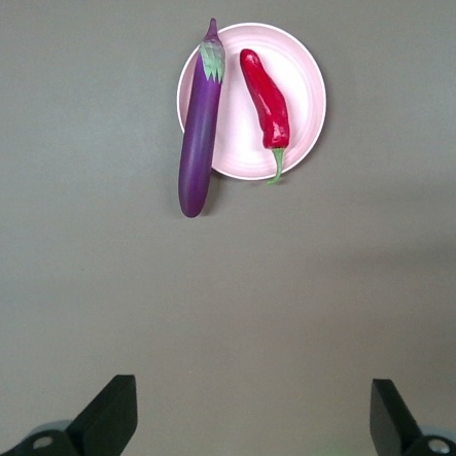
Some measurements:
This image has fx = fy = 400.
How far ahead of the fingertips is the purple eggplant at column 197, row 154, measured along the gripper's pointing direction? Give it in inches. 14.1
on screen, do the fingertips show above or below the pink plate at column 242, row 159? below
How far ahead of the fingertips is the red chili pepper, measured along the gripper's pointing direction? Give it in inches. 14.5
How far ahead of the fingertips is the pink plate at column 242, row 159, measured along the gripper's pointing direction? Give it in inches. 16.3
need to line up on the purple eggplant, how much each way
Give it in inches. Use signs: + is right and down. (-3.7, -6.1)
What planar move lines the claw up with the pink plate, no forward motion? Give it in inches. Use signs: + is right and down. (-1.7, -6.2)
